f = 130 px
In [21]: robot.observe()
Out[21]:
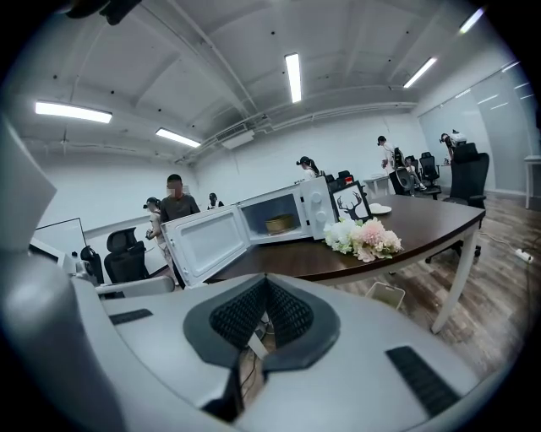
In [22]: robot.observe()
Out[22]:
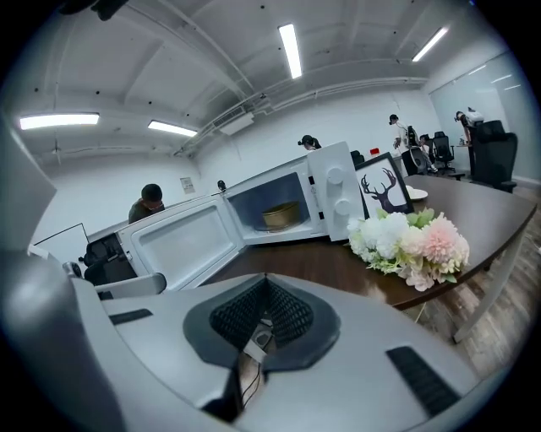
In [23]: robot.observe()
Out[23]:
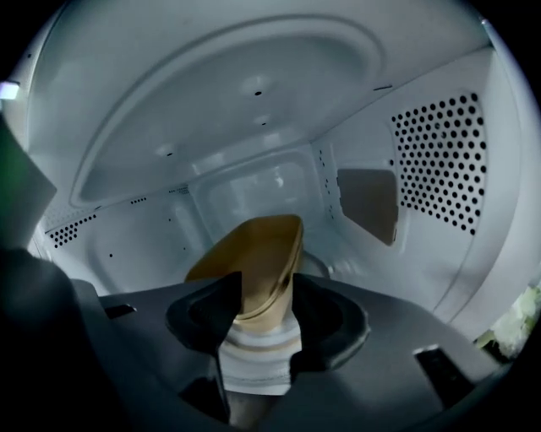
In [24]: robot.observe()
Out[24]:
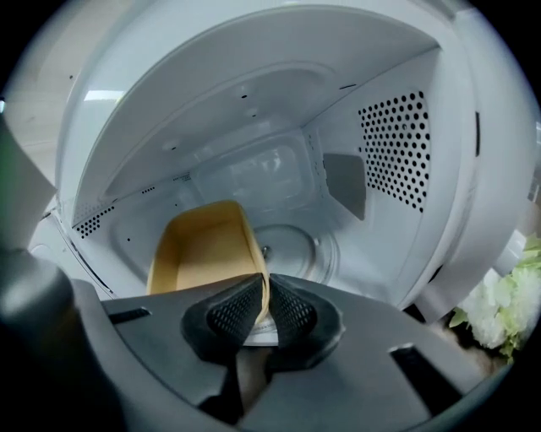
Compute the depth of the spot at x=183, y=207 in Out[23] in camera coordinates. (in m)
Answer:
0.24
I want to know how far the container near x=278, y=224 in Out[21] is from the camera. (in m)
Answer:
0.66
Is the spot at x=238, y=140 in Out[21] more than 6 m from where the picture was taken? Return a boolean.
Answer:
false
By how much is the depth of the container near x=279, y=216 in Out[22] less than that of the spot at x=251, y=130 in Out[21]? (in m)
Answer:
2.80
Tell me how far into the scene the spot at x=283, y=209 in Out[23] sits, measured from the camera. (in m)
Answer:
0.27
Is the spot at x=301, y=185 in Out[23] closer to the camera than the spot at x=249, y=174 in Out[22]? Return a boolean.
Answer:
true
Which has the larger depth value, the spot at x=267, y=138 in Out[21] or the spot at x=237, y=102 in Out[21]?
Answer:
spot at x=267, y=138 in Out[21]
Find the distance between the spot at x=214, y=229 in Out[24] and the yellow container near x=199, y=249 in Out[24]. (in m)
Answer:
0.04
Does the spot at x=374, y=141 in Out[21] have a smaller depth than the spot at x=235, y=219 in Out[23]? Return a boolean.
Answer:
false
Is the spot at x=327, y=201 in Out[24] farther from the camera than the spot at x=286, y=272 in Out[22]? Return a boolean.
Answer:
false
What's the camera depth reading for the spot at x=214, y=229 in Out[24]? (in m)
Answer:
0.18
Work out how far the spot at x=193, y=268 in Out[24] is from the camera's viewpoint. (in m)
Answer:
0.15
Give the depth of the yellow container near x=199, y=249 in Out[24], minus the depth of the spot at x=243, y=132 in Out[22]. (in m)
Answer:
-3.46
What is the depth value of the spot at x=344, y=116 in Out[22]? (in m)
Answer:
2.67
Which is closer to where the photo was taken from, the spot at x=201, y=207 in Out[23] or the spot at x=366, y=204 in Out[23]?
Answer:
spot at x=366, y=204 in Out[23]
